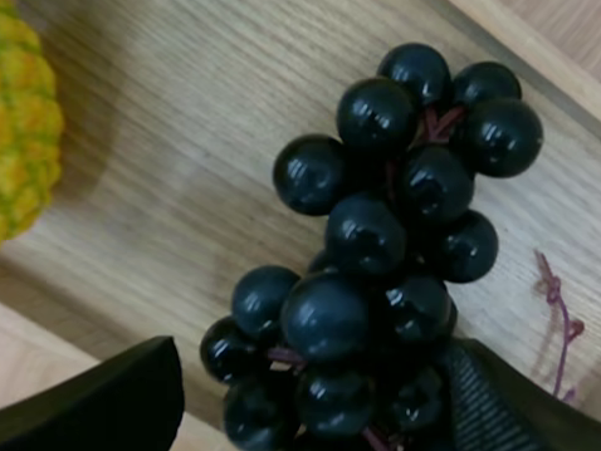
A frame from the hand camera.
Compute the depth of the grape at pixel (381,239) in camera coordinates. About 11.3cm.
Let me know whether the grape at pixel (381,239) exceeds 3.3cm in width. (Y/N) N.
